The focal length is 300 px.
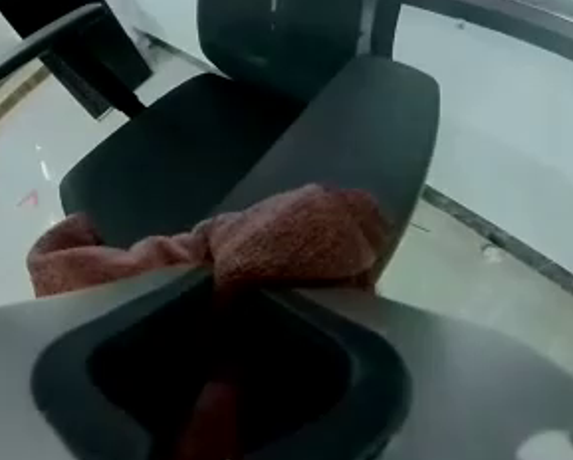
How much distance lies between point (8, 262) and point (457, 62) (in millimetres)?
1897

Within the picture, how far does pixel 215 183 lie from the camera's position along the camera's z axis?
0.498m

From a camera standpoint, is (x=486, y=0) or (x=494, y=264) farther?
(x=494, y=264)

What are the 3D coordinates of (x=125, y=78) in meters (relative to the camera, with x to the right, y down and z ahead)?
(-0.824, -0.732, 1.248)

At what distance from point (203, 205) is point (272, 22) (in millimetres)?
356

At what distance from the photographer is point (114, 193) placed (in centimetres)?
51.0

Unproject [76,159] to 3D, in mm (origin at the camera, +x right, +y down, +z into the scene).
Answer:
(-1068, -292, 1287)

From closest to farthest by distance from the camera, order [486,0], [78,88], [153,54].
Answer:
1. [486,0]
2. [78,88]
3. [153,54]

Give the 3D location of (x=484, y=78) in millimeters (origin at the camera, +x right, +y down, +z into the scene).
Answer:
(403, -261, 494)

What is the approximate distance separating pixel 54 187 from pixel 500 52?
5.930 feet

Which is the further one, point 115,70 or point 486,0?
point 115,70

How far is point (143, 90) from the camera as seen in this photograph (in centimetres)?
131.9

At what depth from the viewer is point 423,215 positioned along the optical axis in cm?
86.2

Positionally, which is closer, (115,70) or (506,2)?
(506,2)

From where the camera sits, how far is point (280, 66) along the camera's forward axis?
511mm

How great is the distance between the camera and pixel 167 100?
0.604 m

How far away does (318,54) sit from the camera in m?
0.451

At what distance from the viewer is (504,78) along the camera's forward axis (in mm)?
481

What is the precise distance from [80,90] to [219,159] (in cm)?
115.5

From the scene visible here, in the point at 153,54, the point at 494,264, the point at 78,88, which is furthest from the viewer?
the point at 153,54

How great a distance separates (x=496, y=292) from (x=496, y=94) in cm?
53.8

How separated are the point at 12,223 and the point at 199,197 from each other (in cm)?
147.7

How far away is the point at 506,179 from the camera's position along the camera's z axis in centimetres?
55.6
